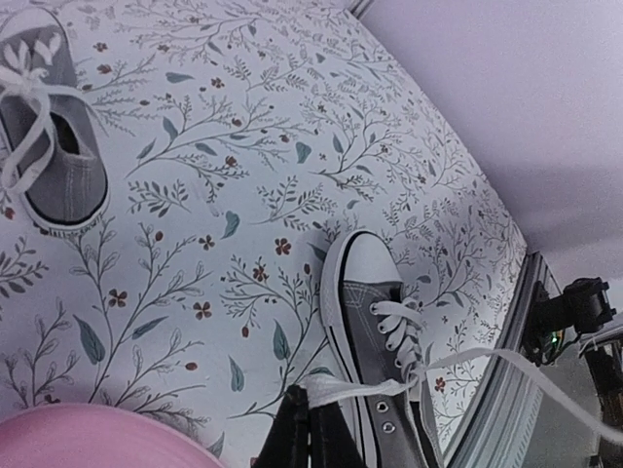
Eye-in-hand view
Prompt: In the picture, does the shoe at pixel column 53, row 166 sit to the left or to the right of the jaws of the gripper?
Response: left

Prompt: To line the gripper up with the round pink plate at pixel column 53, row 436 along the image's horizontal axis, should it move left or right?
Response: left

Prompt: When the round pink plate at pixel column 53, row 436 is moved to the shoe at pixel column 53, row 166, is the motion up or down in the image?
Response: up

